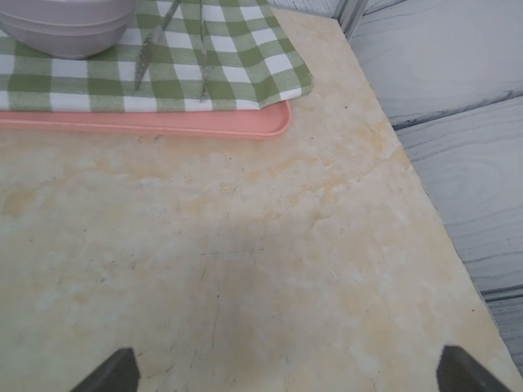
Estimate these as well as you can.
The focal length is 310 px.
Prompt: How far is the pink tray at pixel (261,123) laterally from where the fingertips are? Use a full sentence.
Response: The sideways correction needed to align the end effector with the pink tray at pixel (261,123) is 3.1 centimeters to the left.

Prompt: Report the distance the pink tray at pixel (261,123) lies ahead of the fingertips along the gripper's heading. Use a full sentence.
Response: The approach-axis offset between the TCP and the pink tray at pixel (261,123) is 21.9 centimeters.

